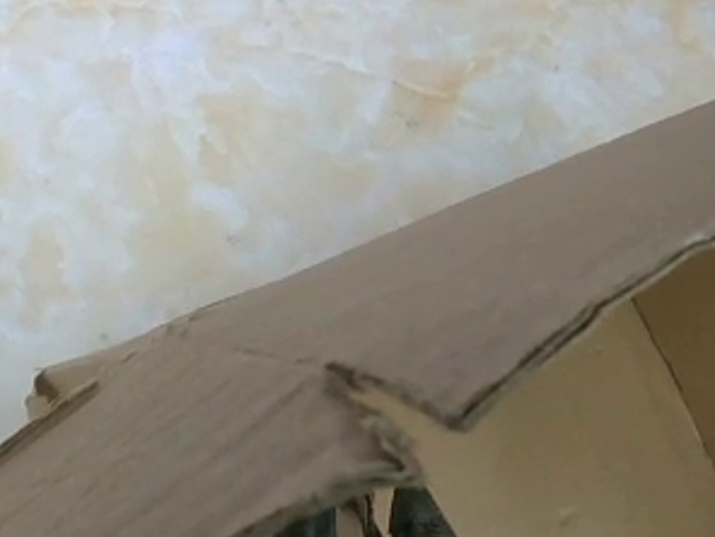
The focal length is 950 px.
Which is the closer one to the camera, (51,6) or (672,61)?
(51,6)

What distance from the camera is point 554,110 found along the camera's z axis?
44.7 centimetres

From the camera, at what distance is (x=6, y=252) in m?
0.341

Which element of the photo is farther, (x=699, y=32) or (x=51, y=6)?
(x=699, y=32)

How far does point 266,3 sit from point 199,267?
13.0 centimetres

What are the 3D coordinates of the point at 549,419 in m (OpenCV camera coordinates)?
(0.076, 0.060, 0.368)

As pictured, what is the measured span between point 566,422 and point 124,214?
0.621 ft

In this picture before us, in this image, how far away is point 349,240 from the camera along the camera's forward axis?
38.5 centimetres

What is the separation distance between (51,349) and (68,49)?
12.5 centimetres

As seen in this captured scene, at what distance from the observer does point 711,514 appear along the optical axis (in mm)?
386

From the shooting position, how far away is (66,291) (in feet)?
1.119

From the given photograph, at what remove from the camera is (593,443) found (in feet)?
1.226

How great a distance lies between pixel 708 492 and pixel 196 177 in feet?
0.816

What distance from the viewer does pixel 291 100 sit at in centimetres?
40.5

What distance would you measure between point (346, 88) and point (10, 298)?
0.167 m

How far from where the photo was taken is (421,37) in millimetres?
441

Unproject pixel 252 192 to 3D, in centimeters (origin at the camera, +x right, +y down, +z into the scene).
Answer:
(-4.1, -2.9, 38.1)

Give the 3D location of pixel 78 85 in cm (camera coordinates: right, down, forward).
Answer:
(-10.8, -6.9, 37.8)

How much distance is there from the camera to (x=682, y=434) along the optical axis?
392 millimetres
